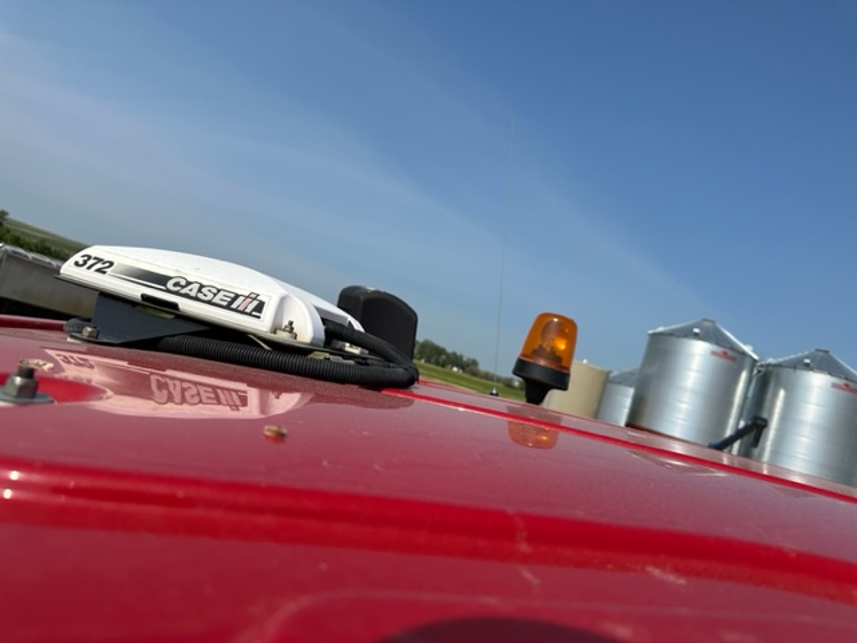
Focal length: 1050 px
<question>what depth is the white plastic housing at</question>
<answer>107.6 centimeters</answer>
<question>what is distance of the black rubber cable at pixel (307, 365) to the camera</question>
<answer>106.4 centimeters</answer>
<question>longest dimension the white plastic housing</question>
<answer>30.9 centimeters</answer>
